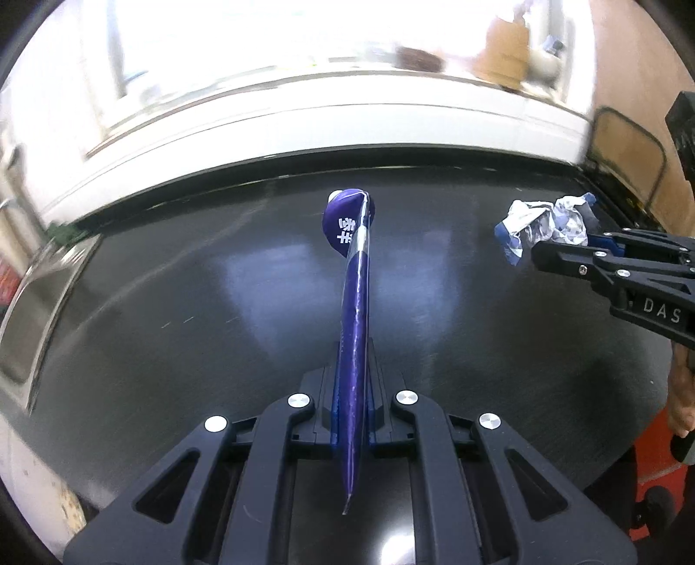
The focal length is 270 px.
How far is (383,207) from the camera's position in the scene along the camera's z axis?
34.5 cm

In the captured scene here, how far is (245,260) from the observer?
0.291 m

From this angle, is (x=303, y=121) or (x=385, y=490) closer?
(x=385, y=490)

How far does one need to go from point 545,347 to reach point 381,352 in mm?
164

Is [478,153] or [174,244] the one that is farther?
[478,153]

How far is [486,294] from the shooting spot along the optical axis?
24.6cm

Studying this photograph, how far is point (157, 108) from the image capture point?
0.317 m

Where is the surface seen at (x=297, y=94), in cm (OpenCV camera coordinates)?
(-7.9, -28.8, 33.0)

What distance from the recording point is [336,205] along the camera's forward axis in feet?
0.447

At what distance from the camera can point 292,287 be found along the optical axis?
0.858 ft

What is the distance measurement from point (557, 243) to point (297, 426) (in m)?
0.159

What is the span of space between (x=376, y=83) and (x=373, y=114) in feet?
0.180

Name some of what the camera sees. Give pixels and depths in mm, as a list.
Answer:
- purple tube (354,330): 85 mm

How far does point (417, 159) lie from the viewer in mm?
418

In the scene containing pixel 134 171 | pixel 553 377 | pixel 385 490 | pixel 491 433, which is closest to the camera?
pixel 491 433

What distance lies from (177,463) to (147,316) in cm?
27.0

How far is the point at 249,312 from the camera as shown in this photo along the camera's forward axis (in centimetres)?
24.3

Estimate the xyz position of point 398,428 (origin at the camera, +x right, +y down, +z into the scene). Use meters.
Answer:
(0.015, 0.043, 0.069)
